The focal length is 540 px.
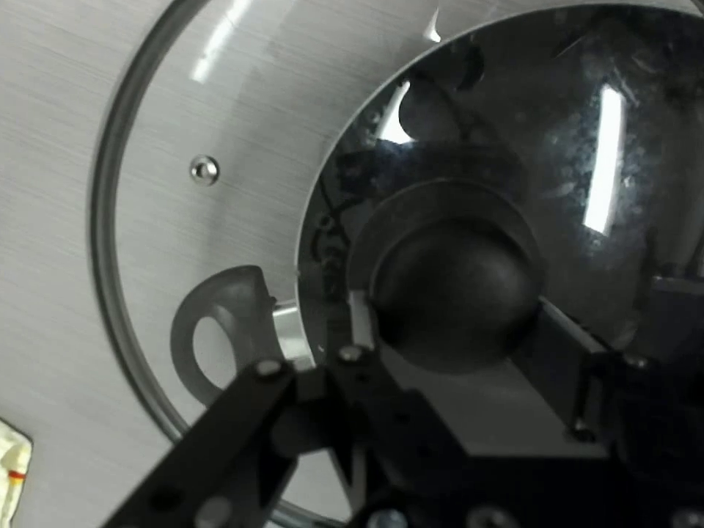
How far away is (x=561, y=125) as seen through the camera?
0.199 metres

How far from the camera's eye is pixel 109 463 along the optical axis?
464 millimetres

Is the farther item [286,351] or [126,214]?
[126,214]

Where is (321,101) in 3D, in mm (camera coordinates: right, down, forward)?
(-20, -106, 351)

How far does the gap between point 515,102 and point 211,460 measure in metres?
0.164

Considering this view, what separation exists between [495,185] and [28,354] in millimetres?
422

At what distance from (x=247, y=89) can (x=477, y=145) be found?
0.682ft

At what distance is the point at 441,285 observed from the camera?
153 mm

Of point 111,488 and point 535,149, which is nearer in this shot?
point 535,149

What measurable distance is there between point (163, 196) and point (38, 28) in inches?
5.59

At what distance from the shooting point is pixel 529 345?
0.515ft

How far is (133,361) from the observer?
0.686 ft

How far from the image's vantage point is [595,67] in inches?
7.68

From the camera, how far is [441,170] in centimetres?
20.2

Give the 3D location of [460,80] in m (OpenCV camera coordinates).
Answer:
(0.040, -0.067, 0.198)

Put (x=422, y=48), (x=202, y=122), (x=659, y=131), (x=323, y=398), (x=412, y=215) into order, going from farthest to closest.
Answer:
(x=202, y=122) > (x=422, y=48) > (x=659, y=131) > (x=412, y=215) > (x=323, y=398)

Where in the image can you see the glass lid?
[270, 132]

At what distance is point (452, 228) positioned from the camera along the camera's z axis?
155mm
